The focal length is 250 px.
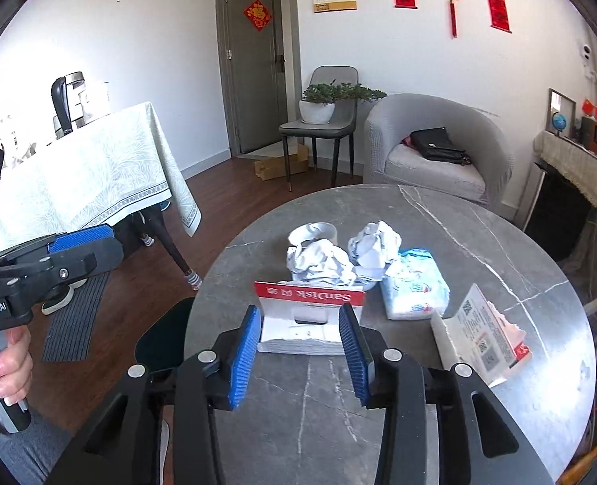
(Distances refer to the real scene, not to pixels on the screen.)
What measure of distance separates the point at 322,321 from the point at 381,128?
968 mm

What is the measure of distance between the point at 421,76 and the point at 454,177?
797 mm

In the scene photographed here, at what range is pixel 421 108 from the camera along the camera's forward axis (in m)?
1.139

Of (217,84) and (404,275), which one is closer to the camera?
(404,275)

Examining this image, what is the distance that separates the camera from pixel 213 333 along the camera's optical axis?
0.186m

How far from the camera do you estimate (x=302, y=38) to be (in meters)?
1.320

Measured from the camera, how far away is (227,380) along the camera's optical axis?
0.068 metres

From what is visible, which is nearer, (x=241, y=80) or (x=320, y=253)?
(x=320, y=253)

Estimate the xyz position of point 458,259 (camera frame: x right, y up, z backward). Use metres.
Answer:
(0.186, -0.020, -0.240)

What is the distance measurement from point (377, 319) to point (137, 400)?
182 millimetres

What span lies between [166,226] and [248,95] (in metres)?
1.653

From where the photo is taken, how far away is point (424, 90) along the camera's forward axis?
1.159 m

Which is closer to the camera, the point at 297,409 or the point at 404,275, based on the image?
the point at 297,409

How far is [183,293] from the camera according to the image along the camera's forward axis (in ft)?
2.976

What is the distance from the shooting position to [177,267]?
1039 millimetres

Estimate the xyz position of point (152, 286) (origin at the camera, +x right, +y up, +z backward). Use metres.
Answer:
(-0.651, -0.197, -0.939)

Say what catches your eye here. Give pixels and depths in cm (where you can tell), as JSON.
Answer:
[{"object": "cloth-covered dining table", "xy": [85, 177]}, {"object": "dark green bin", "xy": [163, 340], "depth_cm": 48.3}, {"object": "tissue pack", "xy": [417, 288], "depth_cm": 18.7}, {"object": "small white box", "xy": [483, 332], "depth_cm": 13.3}, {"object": "round grey marble table", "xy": [479, 240], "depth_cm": 26.5}]

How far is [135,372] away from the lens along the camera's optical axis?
6.1 centimetres
